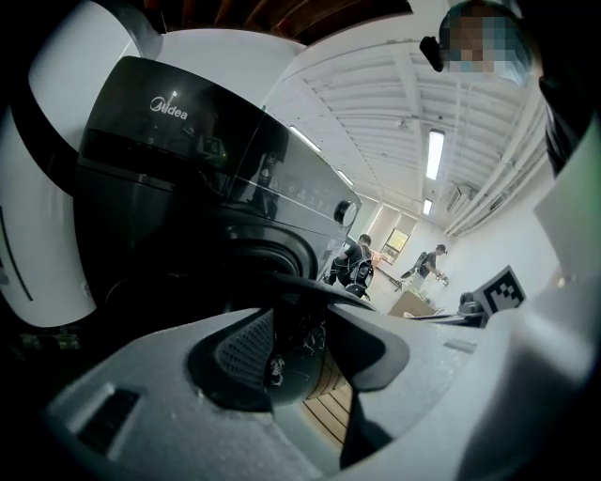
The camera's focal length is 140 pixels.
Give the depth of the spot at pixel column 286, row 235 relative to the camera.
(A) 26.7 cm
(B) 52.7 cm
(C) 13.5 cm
A
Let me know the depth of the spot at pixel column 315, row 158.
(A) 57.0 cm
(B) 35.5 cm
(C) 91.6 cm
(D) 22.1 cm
D
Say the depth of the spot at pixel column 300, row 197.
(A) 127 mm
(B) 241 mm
B
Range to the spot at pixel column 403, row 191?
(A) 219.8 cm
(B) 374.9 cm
B
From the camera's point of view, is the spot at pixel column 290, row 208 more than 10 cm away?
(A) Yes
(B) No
A
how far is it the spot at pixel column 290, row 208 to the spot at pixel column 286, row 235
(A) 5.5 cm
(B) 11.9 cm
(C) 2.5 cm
A
